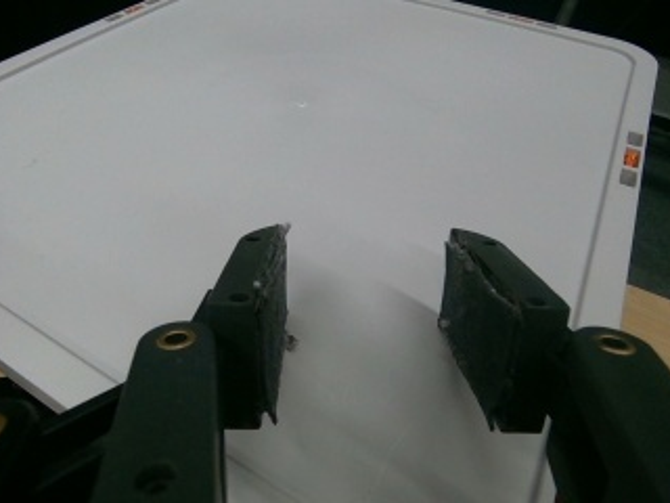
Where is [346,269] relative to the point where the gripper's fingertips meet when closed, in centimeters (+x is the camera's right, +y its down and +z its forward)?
(-0.4, -0.2, 0.9)

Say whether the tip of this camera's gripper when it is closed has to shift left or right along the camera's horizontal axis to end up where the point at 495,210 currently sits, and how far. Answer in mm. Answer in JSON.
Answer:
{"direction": "right", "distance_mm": 42}

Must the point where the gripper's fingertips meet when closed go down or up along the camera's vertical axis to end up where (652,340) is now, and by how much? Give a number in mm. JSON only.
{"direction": "down", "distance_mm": 54}

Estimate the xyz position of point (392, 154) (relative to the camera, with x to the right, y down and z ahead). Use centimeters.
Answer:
(2.0, -3.3, 15.5)

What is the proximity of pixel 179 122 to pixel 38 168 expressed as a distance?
0.05 m

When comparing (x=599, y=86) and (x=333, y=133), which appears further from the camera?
(x=599, y=86)

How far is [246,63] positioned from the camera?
0.19 m

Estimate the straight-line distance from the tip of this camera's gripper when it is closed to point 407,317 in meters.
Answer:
0.01

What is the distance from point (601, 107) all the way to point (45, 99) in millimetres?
214

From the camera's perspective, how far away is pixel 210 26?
0.693ft

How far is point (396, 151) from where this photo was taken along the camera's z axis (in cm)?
15.7

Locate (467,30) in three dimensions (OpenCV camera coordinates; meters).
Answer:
(0.066, -0.109, 0.225)

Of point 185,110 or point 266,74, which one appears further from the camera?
point 266,74

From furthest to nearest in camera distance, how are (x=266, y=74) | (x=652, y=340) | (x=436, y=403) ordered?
(x=652, y=340) → (x=266, y=74) → (x=436, y=403)

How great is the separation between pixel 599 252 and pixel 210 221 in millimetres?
109

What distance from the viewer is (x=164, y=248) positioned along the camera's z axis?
0.12 m

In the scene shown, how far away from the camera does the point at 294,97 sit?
0.576ft

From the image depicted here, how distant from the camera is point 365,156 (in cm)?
15.4

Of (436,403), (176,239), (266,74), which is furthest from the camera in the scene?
(266,74)

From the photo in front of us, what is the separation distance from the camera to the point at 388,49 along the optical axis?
0.21 m

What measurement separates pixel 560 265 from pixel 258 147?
10.0 cm

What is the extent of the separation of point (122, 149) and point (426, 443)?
127 mm

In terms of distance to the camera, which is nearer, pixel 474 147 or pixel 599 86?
pixel 474 147

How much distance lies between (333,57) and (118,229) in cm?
12.3

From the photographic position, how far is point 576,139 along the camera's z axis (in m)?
0.17

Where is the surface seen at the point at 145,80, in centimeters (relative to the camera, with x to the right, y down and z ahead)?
(-7.5, -6.7, 17.7)

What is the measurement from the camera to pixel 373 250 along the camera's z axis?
12.6cm
